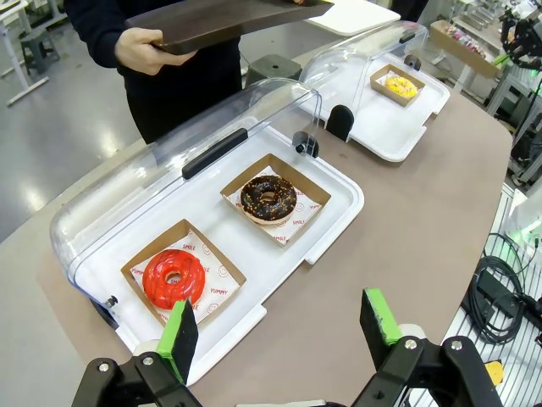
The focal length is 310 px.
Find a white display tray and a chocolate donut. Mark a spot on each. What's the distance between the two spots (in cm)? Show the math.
White display tray: pixel (266, 263), depth ≈ 46.9 cm
Chocolate donut: pixel (268, 195), depth ≈ 50.6 cm
Gap across the image ≈ 10.6 cm
Depth gap = 50.6 - 46.9 = 3.7 cm
Straight-line distance = sqrt(gap across the image^2 + depth gap^2) = sqrt(10.6^2 + 3.7^2) = 11.2 cm
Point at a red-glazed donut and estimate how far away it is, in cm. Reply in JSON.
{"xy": [172, 262], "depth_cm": 42.1}
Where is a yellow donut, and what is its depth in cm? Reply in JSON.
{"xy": [400, 85], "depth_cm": 73.5}
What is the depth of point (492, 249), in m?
0.685
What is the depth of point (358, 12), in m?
1.143
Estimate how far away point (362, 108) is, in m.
0.701
